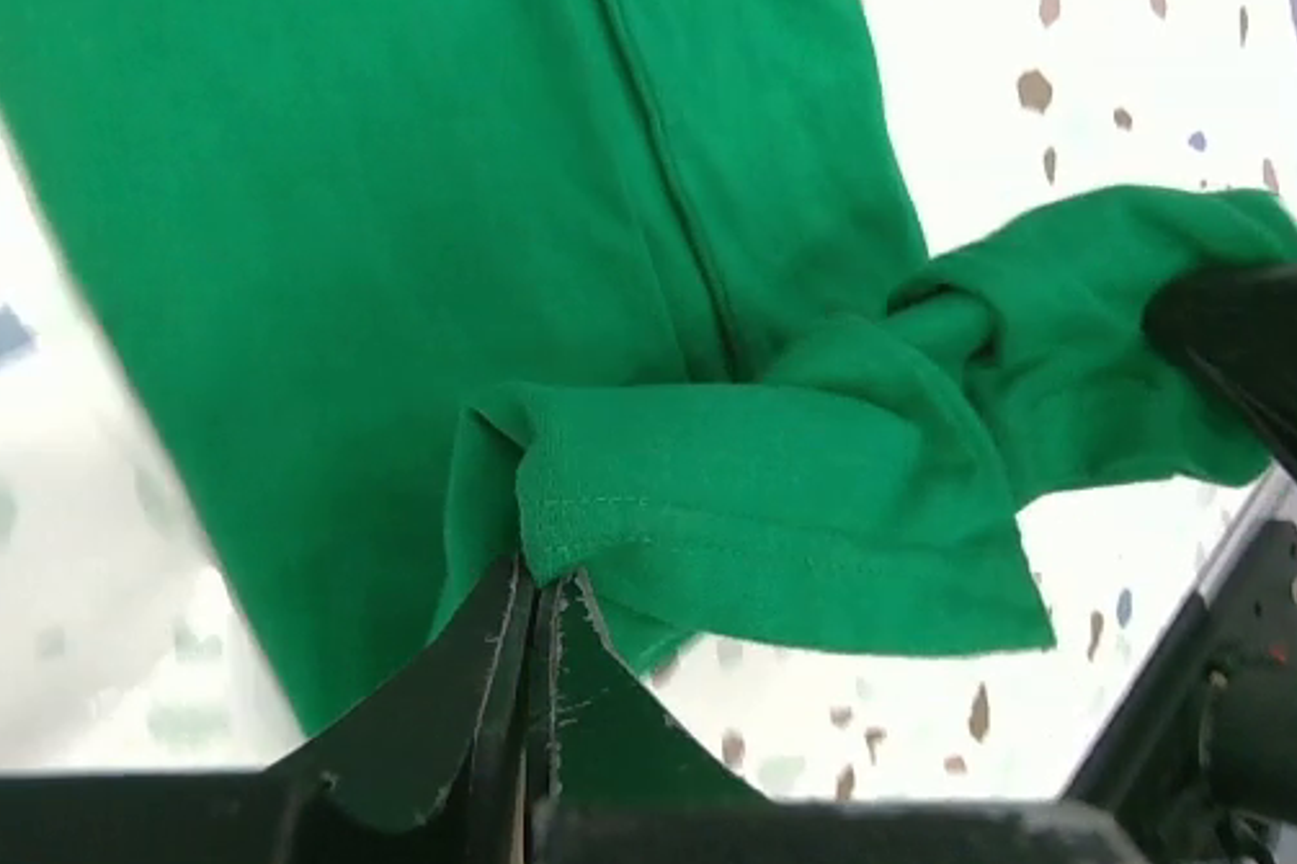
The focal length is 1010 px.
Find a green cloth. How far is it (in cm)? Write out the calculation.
Pixel: (426, 109)
Edge pixels: (68, 259), (1280, 259)
Size in pixels = 1280 - 68 = 1212 px
Real size ≈ 23.9 cm
Depth = focal length · real size / size in pixels = 1010 · 23.9 / 1212 = 19.9 cm
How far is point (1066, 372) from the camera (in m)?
0.208
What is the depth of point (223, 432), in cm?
19.5
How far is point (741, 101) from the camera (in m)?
0.265
